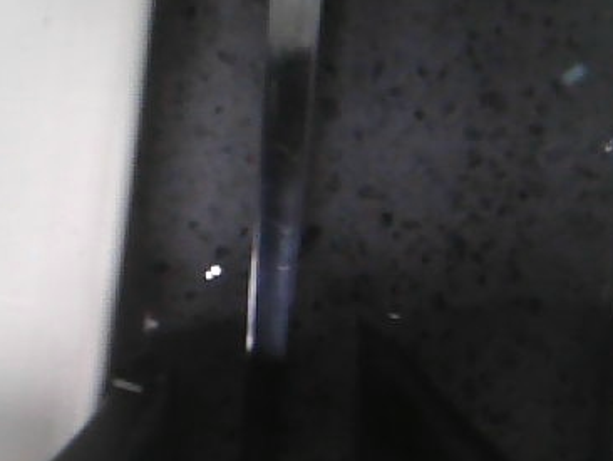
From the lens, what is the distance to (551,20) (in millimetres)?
123

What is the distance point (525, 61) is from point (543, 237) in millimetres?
26

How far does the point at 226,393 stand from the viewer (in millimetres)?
127

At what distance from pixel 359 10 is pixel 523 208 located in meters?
0.038

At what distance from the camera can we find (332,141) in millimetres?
124

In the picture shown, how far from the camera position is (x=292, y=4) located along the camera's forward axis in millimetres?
121

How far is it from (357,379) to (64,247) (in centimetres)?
4.9

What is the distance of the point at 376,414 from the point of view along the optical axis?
0.102 metres

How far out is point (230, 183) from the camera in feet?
0.407

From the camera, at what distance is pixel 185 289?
12.5cm

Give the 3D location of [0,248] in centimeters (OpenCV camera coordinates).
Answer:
(-4.6, 0.3, 12.3)

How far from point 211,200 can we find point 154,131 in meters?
0.013

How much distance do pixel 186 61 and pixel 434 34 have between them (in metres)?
0.037

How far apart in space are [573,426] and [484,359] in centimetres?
1.7

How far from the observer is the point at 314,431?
12.8 centimetres

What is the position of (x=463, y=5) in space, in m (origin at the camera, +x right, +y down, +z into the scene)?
(0.023, -0.033, 0.123)

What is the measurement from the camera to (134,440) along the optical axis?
89mm

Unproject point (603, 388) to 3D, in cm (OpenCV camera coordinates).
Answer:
(4.4, 2.3, 12.9)
